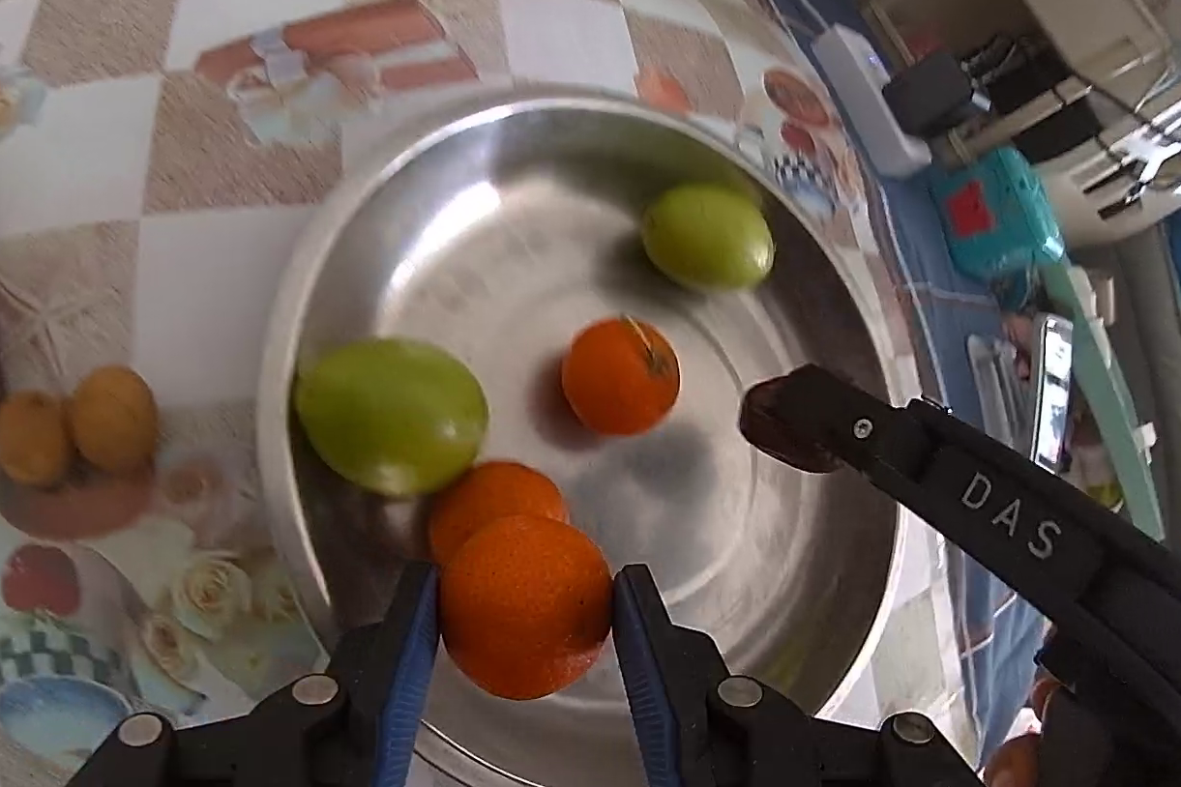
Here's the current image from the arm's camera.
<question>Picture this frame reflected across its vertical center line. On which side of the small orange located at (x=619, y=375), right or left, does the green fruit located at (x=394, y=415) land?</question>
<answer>right</answer>
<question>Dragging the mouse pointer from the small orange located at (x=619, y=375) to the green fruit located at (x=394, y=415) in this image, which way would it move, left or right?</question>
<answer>left</answer>
